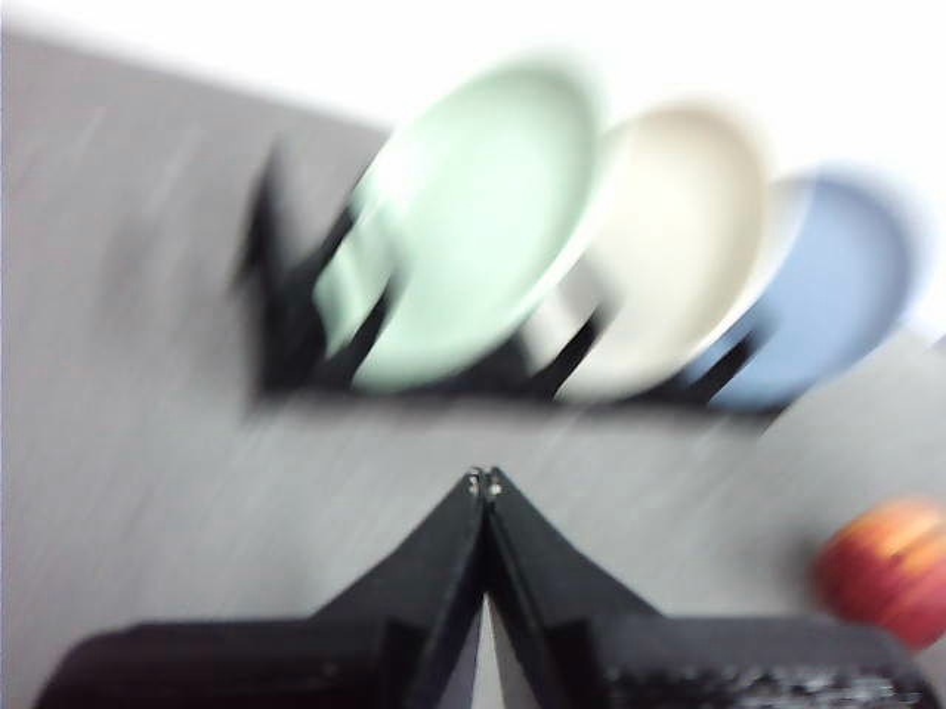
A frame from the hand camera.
**Is the gripper's right side, from the camera's view, the side facing the apple seen at (887, 567)?**
Yes

**Moving sideways at a steady speed, the apple seen at (887, 567) would exit the picture quickest by heading which way, left or right?**
Right

